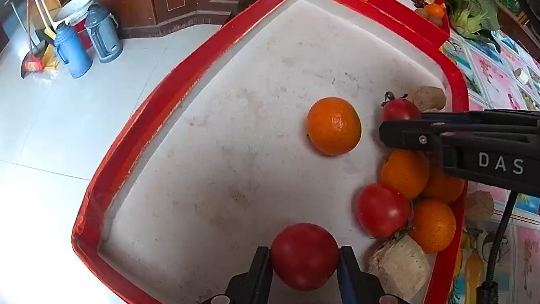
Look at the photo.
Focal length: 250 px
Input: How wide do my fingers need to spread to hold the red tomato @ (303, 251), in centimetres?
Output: 3.1 centimetres.
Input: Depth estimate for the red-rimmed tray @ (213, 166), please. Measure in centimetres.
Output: 13.9 centimetres.
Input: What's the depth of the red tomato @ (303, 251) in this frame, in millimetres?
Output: 106 millimetres.
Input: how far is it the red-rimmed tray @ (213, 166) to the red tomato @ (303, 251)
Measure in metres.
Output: 0.074 metres.
